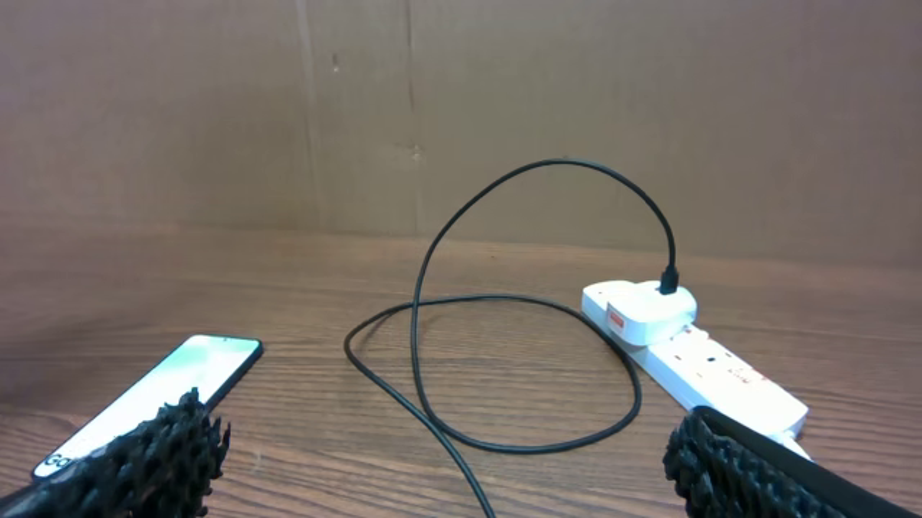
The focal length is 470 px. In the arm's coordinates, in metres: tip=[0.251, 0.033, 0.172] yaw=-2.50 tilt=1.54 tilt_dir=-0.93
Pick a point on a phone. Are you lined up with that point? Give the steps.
Phone: at (206, 364)
Where the gripper would land if lowered straight down: below the image
Error right in the image ≈ -0.215 m
Error up in the image ≈ 0.242 m
Image right, in the arm's axes = (cos(yaw), sin(yaw)) = (cos(-2.50), sin(-2.50)) = (-0.801, -0.598)
Image up, in the arm's axes = (-sin(yaw), cos(yaw)) = (0.598, -0.801)
Move = error right × image right + error up × image up = -0.215 × (-0.801, -0.598) + 0.242 × (0.598, -0.801) = (0.317, -0.065) m
Target = tip + move = (0.251, 0.033) + (0.317, -0.065) = (0.568, -0.032) m
Length of the move = √(0.317² + (-0.065)²) = 0.324 m
Lined up (within 0.02 m)? 0.324 ≥ 0.02, so no
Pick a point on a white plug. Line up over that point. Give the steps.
White plug: at (644, 317)
Where the gripper would land if lowered straight down: below the image
Error right in the image ≈ 0.146 m
Error up in the image ≈ 0.244 m
Image right, in the arm's axes = (cos(yaw), sin(yaw)) = (cos(-2.50), sin(-2.50)) = (-0.801, -0.598)
Image up, in the arm's axes = (-sin(yaw), cos(yaw)) = (0.598, -0.801)
Move = error right × image right + error up × image up = 0.146 × (-0.801, -0.598) + 0.244 × (0.598, -0.801) = (0.029, -0.283) m
Target = tip + move = (0.251, 0.033) + (0.029, -0.283) = (0.280, -0.250) m
Length of the move = √(0.029² + (-0.283)²) = 0.284 m
Lined up before moving (within 0.02 m)? 0.284 ≥ 0.02, so no
